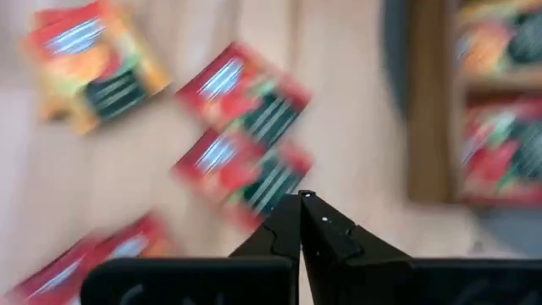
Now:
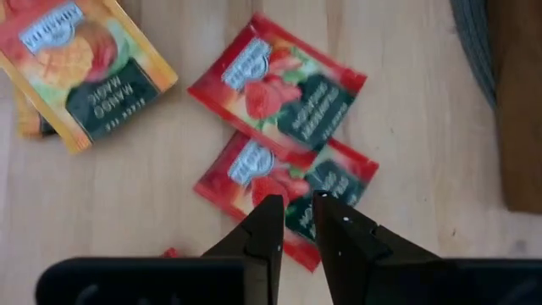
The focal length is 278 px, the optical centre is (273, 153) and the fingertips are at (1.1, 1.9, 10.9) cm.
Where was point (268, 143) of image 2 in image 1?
[231, 139]
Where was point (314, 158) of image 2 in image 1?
[265, 152]
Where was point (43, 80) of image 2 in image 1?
[66, 76]
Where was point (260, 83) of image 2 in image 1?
[229, 95]
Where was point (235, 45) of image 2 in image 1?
[214, 65]
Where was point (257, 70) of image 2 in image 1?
[229, 85]
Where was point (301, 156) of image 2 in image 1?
[256, 150]
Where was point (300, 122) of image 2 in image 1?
[257, 126]
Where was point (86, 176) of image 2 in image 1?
[89, 154]
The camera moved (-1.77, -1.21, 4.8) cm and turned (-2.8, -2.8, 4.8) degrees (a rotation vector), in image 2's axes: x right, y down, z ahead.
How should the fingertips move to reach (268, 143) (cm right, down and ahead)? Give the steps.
Match in image 1: (231, 139)
Lens distortion: small
Corrected for the turn = (231, 139) rotated by (2.8, 2.8, -4.8) degrees = (243, 128)
Disparity in x = 243 - 268 = -25 px
Pixels from centre = 243 - 273 = -30 px
Depth = (focal length * move right - pixels from centre * move ahead) / disparity = (278 * (-1.77) - (-30) * 4.8) / (-25) = (-492.06 - (-144)) / (-25) = -348.06 / (-25) = 13.9 cm
Right of the camera = (x - centre x) * depth / focal length = (268 - 273) * 13.9 / 278 = -0.2 cm
Down from the camera = (y - centre y) * depth / focal length = (143 - 153) * 13.9 / 278 = -0.5 cm
From the fingertips = (right, down, depth) - fingertips = (-0.2, -0.5, 13.9) - (1.1, 1.9, 10.9) = (-1.3, -2.4, 3.0) cm
Between the fingers? no
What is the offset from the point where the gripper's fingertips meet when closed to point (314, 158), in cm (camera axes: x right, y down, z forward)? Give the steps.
Match in image 1: (265, 152)
Lens distortion: small
Corrected for the turn = (265, 152) rotated by (2.8, 2.8, -4.8) degrees = (278, 139)
Disparity in x = 278 - 314 = -36 px
Pixels from centre = 278 - 273 = 5 px
Depth = (focal length * move right - pixels from centre * move ahead) / disparity = (278 * (-1.77) - 5 * 4.8) / (-36) = (-492.06 - 24) / (-36) = -516.06 / (-36) = 14.3 cm
Right of the camera = (x - centre x) * depth / focal length = (314 - 273) * 14.3 / 278 = 2.1 cm
Down from the camera = (y - centre y) * depth / focal length = (158 - 153) * 14.3 / 278 = 0.3 cm
From the fingertips = (right, down, depth) - fingertips = (2.1, 0.3, 14.3) - (1.1, 1.9, 10.9) = (1.0, -1.6, 3.4) cm
Between the fingers? no
